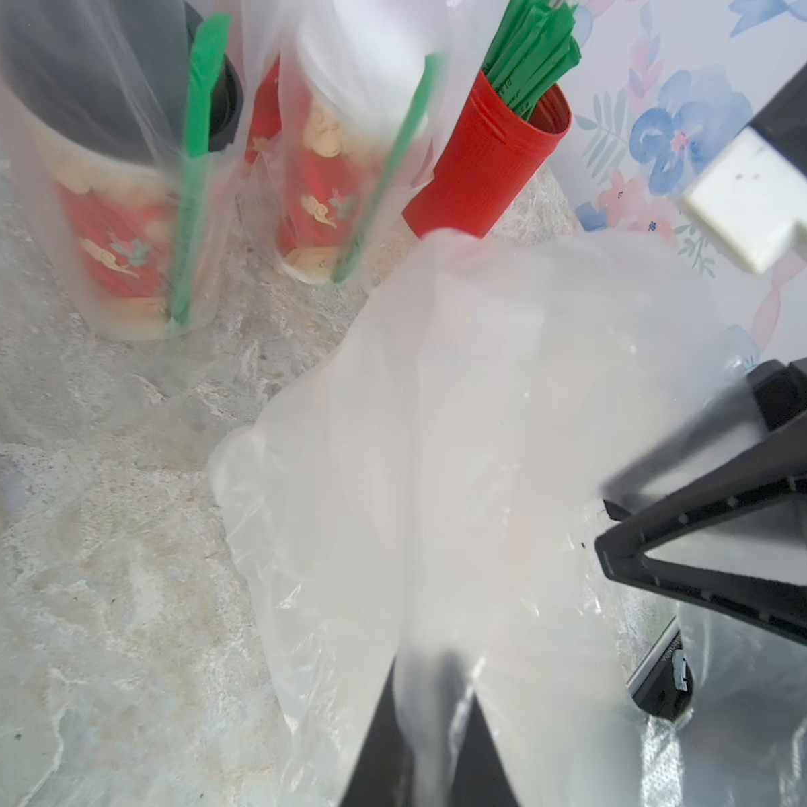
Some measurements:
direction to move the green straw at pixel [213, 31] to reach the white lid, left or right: right
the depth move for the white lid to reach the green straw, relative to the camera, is closer
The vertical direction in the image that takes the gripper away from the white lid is down.
